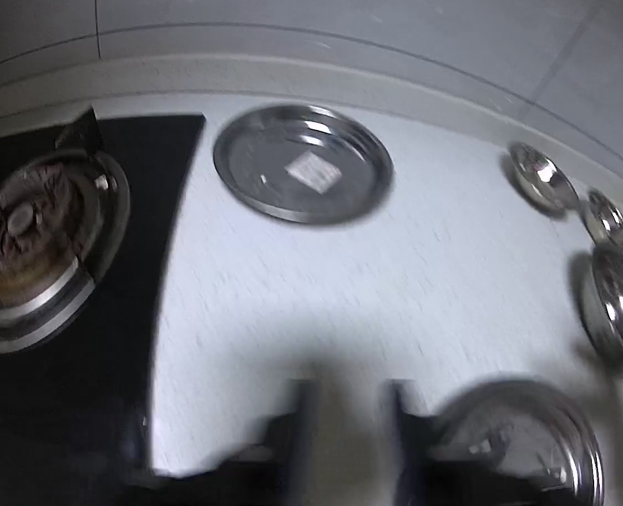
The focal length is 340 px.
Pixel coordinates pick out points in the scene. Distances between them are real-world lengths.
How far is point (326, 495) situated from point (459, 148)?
41.9 cm

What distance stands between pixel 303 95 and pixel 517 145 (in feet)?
0.977

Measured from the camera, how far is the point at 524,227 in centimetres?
34.9

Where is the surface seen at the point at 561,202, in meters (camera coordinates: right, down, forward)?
(0.335, -0.082, 0.372)

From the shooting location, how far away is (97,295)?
20.8 centimetres

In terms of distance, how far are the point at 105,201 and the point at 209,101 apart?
7.20 inches

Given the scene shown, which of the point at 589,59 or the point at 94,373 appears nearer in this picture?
the point at 94,373

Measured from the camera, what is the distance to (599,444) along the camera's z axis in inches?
7.94

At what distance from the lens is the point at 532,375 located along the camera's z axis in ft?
0.779

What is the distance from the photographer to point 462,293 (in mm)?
272

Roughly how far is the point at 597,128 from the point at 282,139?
51.9 cm

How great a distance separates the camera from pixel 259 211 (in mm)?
281

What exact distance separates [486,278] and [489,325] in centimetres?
5.0

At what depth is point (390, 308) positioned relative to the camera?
0.251 m

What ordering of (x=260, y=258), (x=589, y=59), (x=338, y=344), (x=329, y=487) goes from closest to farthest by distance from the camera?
1. (x=329, y=487)
2. (x=338, y=344)
3. (x=260, y=258)
4. (x=589, y=59)

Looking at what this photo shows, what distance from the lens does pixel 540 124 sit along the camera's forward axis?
1.378 ft

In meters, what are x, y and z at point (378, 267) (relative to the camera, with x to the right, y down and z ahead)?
(0.053, 0.011, 0.271)

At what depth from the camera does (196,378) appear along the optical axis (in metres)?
0.196

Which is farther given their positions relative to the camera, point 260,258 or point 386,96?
point 386,96

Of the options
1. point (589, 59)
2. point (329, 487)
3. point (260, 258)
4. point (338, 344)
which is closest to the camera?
point (329, 487)

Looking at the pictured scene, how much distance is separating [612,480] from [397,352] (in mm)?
283

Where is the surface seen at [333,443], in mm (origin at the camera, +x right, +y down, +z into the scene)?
(11, 117, 187)

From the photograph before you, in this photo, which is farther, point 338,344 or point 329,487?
point 338,344
